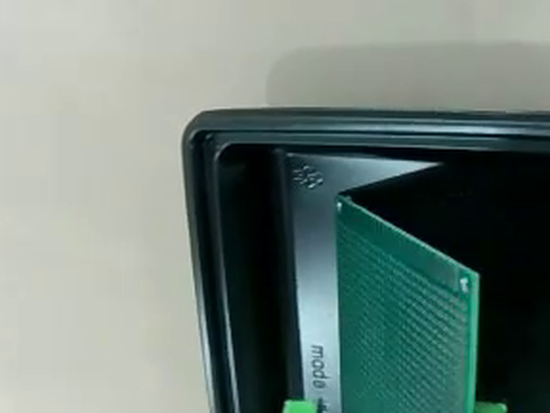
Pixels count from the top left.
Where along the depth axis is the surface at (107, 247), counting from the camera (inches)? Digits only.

10.3

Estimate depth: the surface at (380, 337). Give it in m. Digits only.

0.163

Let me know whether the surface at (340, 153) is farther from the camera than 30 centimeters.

no

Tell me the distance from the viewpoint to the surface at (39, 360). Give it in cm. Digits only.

30.7

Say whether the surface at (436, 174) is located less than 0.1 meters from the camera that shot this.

no

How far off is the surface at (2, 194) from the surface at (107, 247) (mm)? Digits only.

71

